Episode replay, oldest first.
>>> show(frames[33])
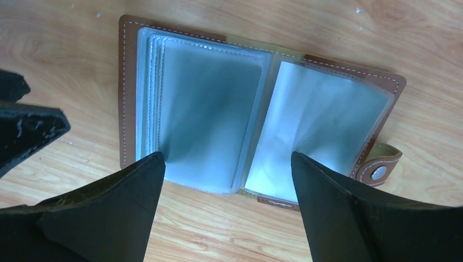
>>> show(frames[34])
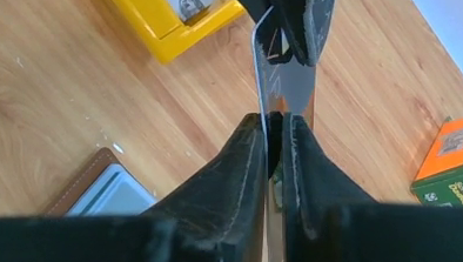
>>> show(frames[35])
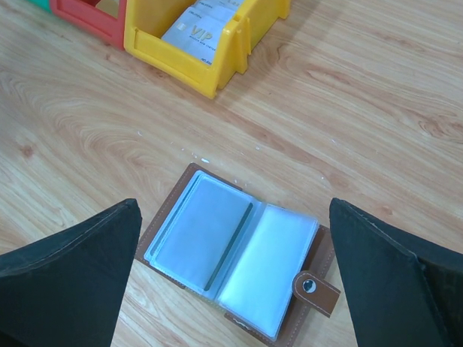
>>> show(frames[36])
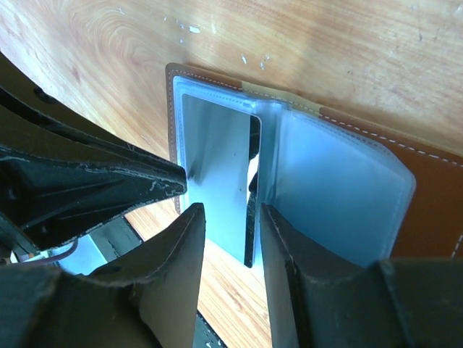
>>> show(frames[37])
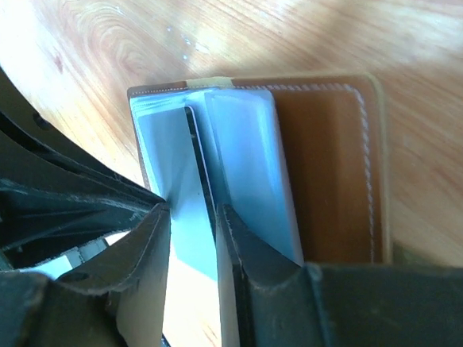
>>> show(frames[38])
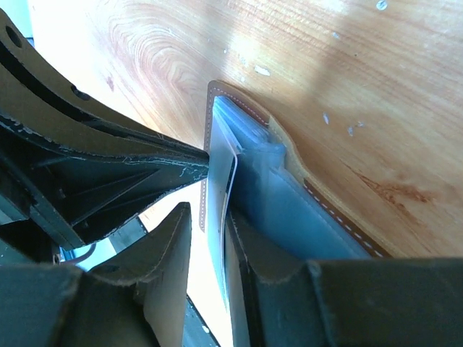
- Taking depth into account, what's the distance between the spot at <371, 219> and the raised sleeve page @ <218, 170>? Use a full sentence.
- Measured in 3D, the distance from the spot at <371, 219> to the raised sleeve page @ <218, 170> is 7.0 cm.
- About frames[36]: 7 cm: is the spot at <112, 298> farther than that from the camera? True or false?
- false
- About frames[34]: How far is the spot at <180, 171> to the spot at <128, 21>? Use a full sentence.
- The spot at <180, 171> and the spot at <128, 21> are 10.8 cm apart.
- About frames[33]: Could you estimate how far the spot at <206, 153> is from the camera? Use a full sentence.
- Along the camera's viewing axis, the spot at <206, 153> is 15.2 cm out.
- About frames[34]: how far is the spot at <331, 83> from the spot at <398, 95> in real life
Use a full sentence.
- The actual distance between the spot at <398, 95> and the spot at <331, 83> is close to 11.9 cm.
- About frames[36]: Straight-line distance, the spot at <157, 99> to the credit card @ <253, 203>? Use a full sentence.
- The spot at <157, 99> and the credit card @ <253, 203> are 10.3 cm apart.
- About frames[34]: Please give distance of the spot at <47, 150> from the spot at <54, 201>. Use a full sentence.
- A string stretched from the spot at <47, 150> to the spot at <54, 201> would measure 3.0 cm.
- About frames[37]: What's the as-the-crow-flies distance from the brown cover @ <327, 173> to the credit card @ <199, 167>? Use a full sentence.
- The actual distance between the brown cover @ <327, 173> and the credit card @ <199, 167> is close to 5.6 cm.
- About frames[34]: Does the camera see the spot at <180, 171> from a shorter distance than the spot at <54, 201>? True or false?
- false
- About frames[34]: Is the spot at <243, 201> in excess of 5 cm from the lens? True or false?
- true
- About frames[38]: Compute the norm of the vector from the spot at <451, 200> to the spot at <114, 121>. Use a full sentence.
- As the crow flies, the spot at <451, 200> to the spot at <114, 121> is 12.8 cm.
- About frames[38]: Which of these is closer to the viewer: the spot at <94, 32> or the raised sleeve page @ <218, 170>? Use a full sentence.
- For the spot at <94, 32> versus the raised sleeve page @ <218, 170>, closer to the camera is the raised sleeve page @ <218, 170>.
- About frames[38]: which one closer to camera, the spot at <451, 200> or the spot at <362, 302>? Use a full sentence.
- In the depth comparison of the spot at <451, 200> and the spot at <362, 302>, the closer one is the spot at <362, 302>.
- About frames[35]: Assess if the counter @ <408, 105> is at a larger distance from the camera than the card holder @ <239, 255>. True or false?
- true
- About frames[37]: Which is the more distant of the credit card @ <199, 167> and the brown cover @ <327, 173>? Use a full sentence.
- Seen from the camera, of the credit card @ <199, 167> and the brown cover @ <327, 173> the further one is the credit card.
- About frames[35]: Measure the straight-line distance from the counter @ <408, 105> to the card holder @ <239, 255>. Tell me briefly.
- The counter @ <408, 105> and the card holder @ <239, 255> are 22.6 cm apart.
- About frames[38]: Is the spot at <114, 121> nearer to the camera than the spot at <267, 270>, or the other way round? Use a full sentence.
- Of the spot at <267, 270> and the spot at <114, 121>, the lower depth value goes to the spot at <267, 270>.
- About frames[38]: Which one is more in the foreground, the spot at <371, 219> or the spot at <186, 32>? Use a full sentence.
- Depth-wise, of the spot at <371, 219> and the spot at <186, 32>, the nearer is the spot at <371, 219>.
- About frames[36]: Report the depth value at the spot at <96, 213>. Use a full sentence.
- By my estimate, the spot at <96, 213> is 16.4 cm from the camera.
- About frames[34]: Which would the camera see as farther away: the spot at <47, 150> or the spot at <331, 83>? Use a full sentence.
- For the spot at <47, 150> versus the spot at <331, 83>, the deeper object is the spot at <331, 83>.
